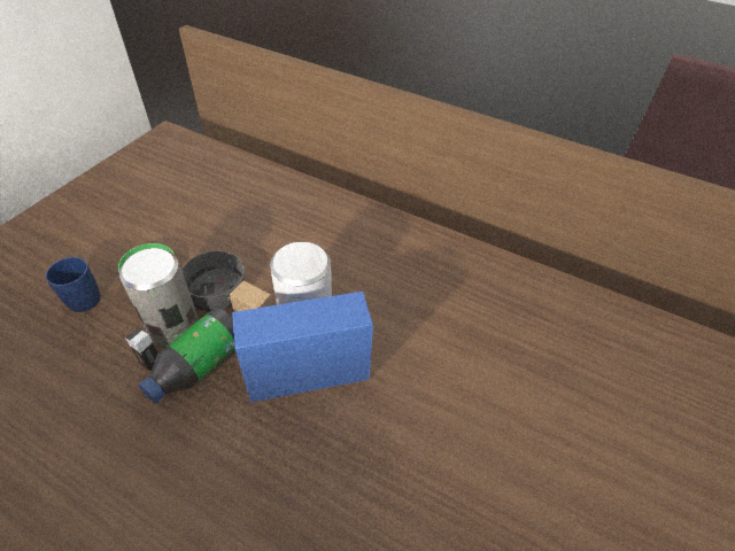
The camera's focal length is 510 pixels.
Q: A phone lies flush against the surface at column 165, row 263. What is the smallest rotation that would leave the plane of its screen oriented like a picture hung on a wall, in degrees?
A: about 90 deg
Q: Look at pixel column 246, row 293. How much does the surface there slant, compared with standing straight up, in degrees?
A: about 90 deg
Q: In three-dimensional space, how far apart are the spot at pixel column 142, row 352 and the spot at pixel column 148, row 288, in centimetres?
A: about 8.9 cm
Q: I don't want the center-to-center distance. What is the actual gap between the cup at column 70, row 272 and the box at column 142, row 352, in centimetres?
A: about 12.1 cm
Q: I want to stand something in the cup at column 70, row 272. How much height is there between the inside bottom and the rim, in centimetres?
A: about 5.8 cm
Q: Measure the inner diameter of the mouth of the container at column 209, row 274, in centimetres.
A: about 8.5 cm
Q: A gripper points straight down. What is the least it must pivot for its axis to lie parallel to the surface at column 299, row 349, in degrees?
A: about 0 deg
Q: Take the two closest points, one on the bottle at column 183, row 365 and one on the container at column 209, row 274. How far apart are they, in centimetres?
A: about 2.3 cm
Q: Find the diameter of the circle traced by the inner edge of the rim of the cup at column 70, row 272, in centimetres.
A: about 4.8 cm
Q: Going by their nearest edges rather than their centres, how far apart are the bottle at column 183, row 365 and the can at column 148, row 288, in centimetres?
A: about 1.1 cm
